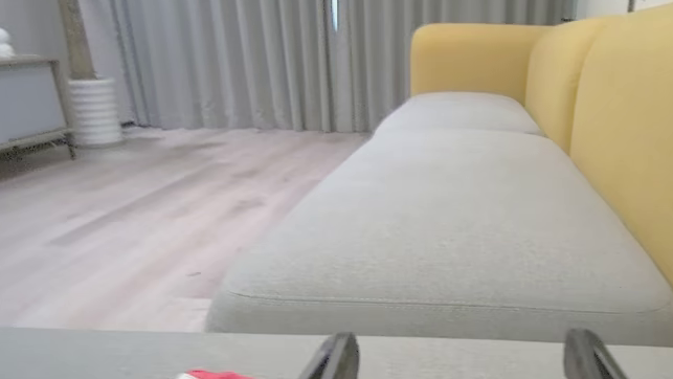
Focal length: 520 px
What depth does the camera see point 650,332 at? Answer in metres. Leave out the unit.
0.491

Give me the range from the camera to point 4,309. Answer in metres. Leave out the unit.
1.363

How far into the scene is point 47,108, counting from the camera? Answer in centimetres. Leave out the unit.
287.4

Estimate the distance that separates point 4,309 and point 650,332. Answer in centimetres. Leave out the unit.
142.0

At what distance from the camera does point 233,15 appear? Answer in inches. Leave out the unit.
147.7

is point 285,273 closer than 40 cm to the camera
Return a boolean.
false

